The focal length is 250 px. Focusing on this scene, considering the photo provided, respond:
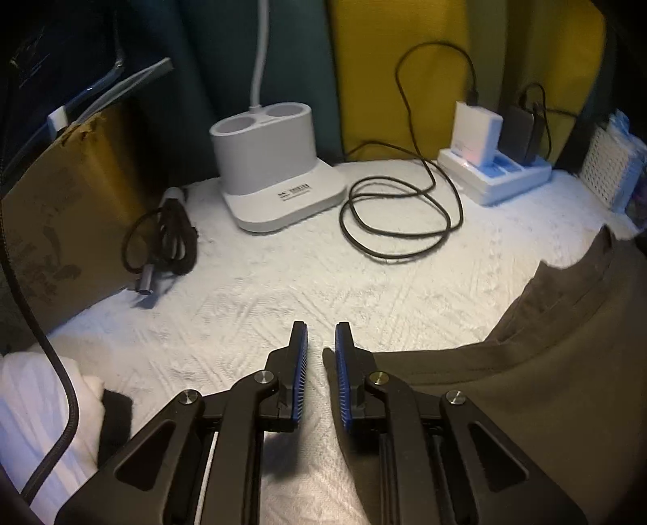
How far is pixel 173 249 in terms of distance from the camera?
0.17 meters

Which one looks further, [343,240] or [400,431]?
[343,240]

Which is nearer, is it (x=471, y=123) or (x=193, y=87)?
(x=193, y=87)

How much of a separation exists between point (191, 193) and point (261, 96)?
127 millimetres

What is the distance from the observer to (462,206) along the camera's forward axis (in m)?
0.20

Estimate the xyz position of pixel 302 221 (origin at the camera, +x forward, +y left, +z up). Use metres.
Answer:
(0.192, 0.016, 0.035)

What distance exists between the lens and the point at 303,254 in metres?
0.17

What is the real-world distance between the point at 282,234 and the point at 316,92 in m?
0.14

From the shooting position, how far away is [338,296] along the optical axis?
148 millimetres

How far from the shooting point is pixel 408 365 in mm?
114

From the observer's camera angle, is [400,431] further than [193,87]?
No

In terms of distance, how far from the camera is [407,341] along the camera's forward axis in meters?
0.13

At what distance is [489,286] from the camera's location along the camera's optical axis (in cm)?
14.3

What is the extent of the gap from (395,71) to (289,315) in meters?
0.22

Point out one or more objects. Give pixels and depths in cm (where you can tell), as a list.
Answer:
- dark olive garment (545, 387)
- coiled black cable (400, 218)
- white quilted cover (251, 299): 15.0 cm

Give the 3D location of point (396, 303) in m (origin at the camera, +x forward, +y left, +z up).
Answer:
(0.142, -0.043, -0.022)

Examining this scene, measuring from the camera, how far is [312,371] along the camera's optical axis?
12.0cm

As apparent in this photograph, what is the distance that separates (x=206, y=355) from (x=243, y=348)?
23 millimetres
